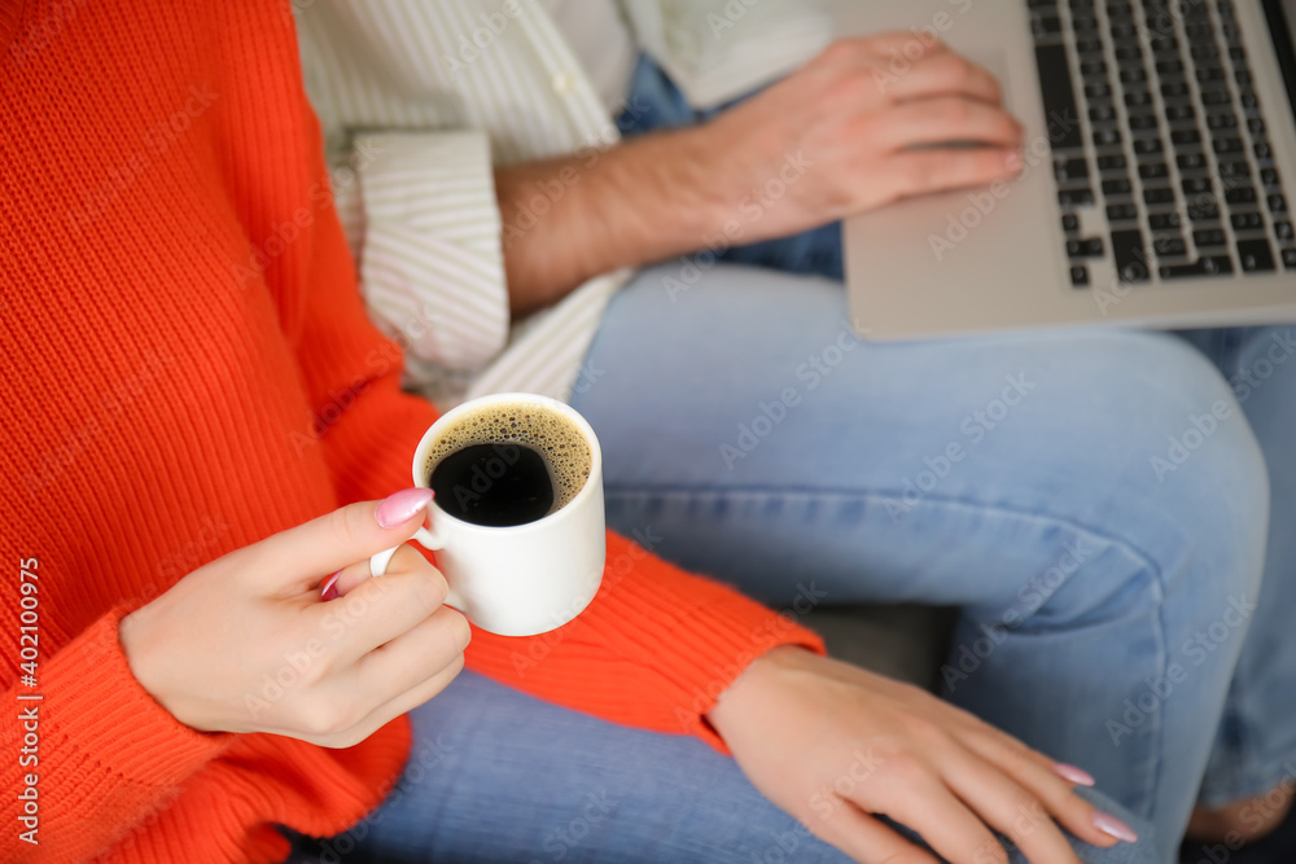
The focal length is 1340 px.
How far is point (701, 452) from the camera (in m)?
0.626
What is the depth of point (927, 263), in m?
0.642
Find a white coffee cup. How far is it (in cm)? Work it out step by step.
Pixel: (517, 553)
Opposite edges: (473, 400), (543, 631)
Size in pixels = √((543 - 473)² + (631 - 400)²) = 241 px
Real size ≈ 8.0 cm
Depth = focal length · real size / size in pixels = 1340 · 8.0 / 241 = 44.5 cm
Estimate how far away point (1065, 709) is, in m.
0.604
